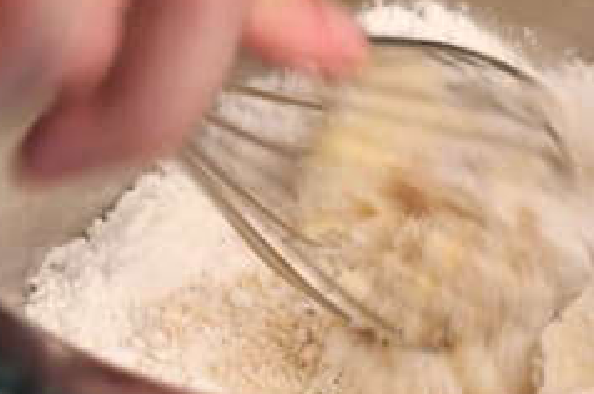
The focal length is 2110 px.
The estimated width of the whisk near (x=380, y=193) is 65 mm.
The depth of the whisk near (x=380, y=193) is 473 mm.
